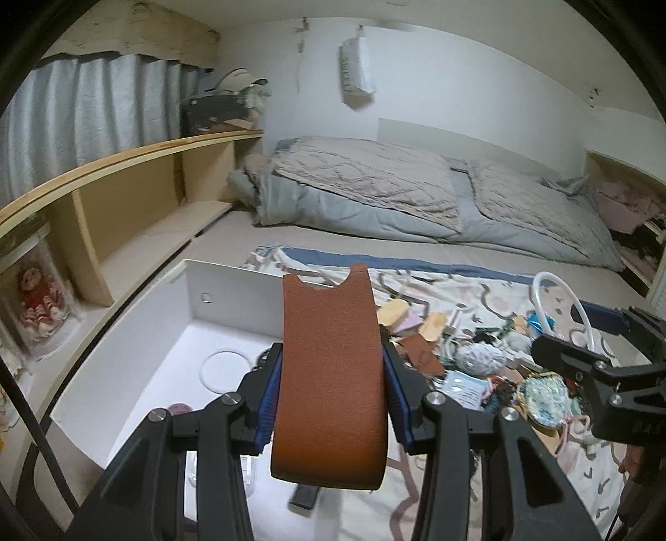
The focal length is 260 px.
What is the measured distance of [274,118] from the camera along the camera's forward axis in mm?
1019

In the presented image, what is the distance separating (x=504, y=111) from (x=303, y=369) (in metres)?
1.489

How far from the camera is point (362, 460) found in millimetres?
77

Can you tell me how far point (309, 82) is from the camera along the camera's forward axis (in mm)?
907

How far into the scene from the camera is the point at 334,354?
104mm

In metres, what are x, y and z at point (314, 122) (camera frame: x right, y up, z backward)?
(-0.081, 0.763, -1.023)

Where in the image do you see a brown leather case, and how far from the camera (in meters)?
(330, 374), 0.098 meters

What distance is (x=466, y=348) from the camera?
343 millimetres

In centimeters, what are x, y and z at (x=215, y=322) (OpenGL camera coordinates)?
(-19.3, -6.1, -39.3)

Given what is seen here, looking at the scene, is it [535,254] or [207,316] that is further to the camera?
[535,254]

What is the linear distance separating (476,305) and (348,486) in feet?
1.745

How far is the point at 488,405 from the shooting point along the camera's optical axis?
0.268 metres

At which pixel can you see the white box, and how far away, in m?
[233, 291], 0.361 m

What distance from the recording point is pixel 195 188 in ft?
2.937

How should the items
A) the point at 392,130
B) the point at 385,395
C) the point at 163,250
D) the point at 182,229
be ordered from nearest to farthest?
the point at 385,395 < the point at 163,250 < the point at 182,229 < the point at 392,130

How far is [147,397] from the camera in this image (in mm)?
249

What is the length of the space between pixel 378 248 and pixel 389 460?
23.67 inches

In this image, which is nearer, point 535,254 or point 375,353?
point 375,353

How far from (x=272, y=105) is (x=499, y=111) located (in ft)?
3.745

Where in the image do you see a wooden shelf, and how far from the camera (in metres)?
(124, 195), 0.565 metres
